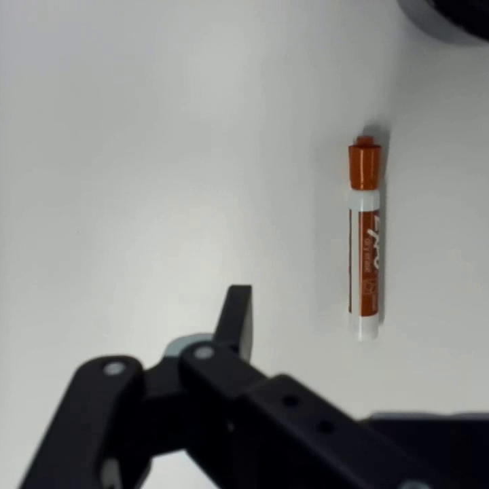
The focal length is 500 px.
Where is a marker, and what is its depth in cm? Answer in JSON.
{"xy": [364, 153], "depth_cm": 27.2}
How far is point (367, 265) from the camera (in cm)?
29.6
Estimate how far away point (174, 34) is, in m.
0.270
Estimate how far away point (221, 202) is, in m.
0.301
